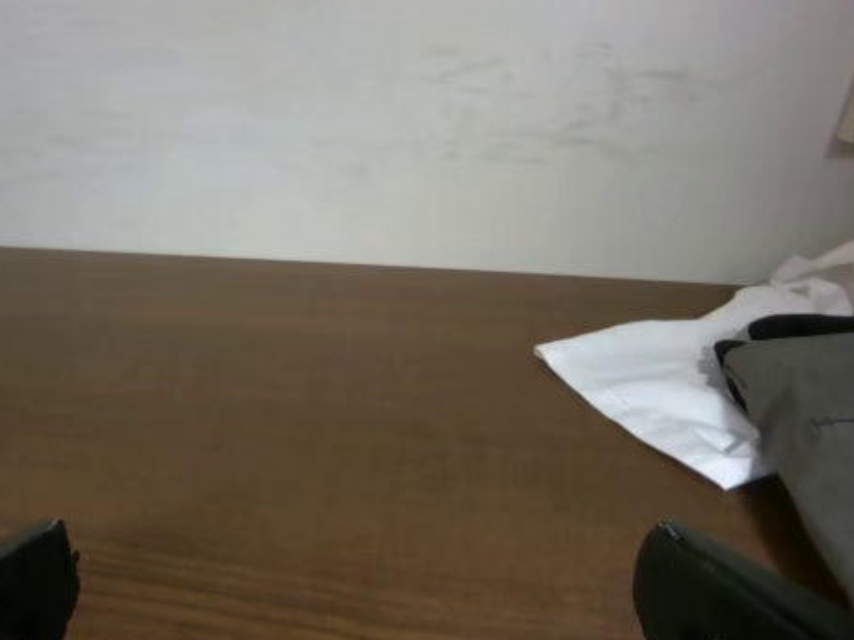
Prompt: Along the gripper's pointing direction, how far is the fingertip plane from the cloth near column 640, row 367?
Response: Approximately 33.3 cm

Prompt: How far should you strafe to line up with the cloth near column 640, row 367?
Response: 21.4 cm to the right

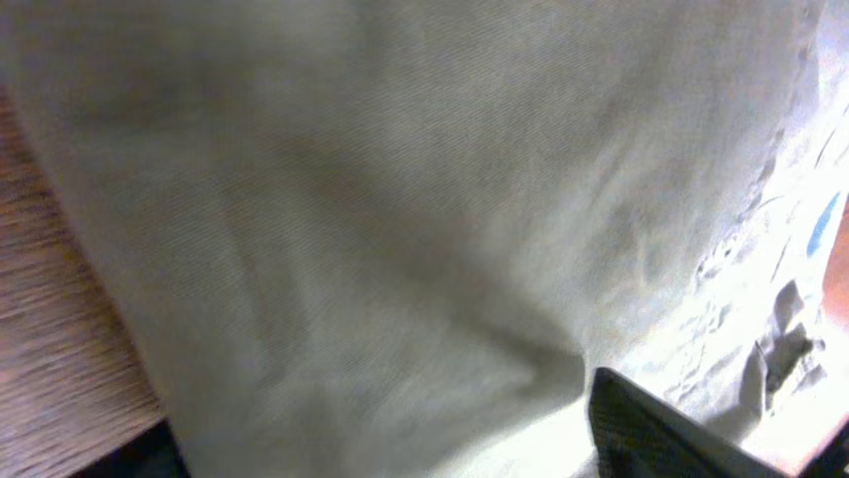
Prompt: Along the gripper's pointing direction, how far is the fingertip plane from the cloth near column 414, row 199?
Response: Approximately 2.7 cm

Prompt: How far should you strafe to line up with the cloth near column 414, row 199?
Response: 0.2 cm to the left

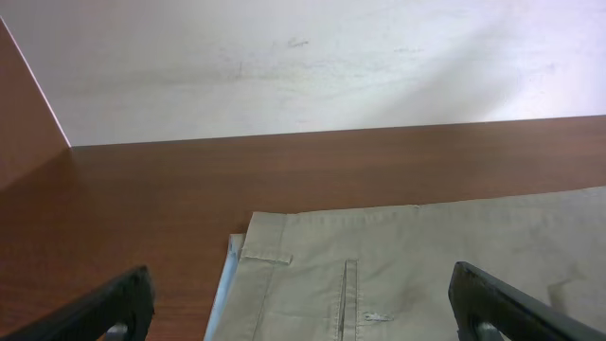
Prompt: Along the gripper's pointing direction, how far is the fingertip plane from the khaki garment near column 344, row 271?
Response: Approximately 16.7 cm

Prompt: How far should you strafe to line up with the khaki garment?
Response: 4.1 cm to the right

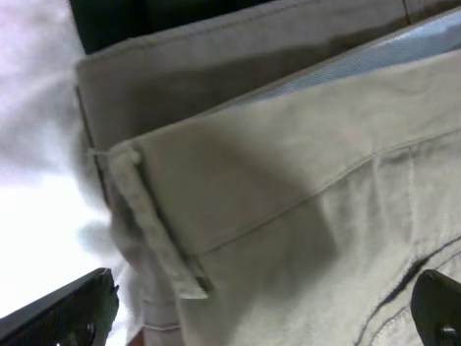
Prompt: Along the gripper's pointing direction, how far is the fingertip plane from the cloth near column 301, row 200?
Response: Approximately 3.1 cm

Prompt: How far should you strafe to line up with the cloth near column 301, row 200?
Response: 1.4 cm to the right

